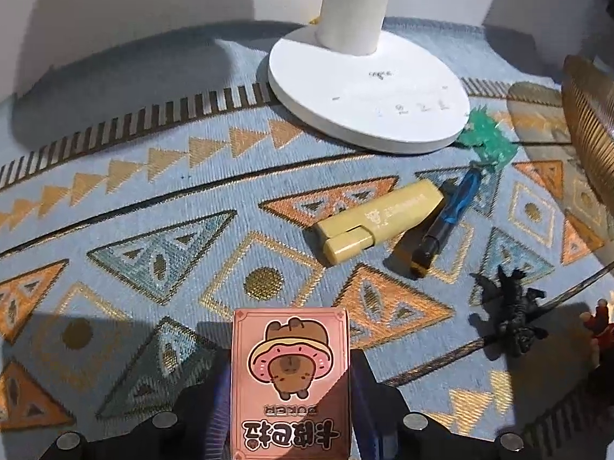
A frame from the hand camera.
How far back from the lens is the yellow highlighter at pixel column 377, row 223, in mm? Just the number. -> 163
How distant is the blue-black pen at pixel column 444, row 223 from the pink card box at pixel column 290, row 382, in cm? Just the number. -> 11.2
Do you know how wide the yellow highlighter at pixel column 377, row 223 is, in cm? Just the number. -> 2.3
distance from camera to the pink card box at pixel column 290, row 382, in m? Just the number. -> 0.103
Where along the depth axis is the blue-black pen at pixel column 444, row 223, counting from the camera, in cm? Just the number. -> 15.4
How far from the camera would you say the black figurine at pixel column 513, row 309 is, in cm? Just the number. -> 14.8
